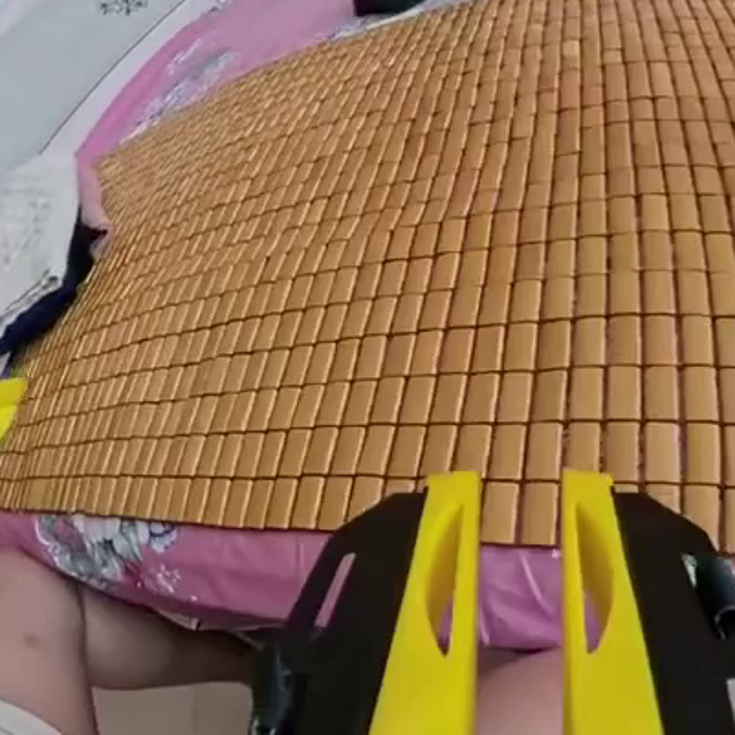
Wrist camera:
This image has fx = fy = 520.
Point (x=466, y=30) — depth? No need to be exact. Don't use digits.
sixty-eight centimetres
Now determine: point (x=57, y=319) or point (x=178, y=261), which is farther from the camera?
point (x=57, y=319)
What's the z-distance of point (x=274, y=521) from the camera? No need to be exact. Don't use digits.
thirty-eight centimetres
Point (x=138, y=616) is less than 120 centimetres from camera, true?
yes
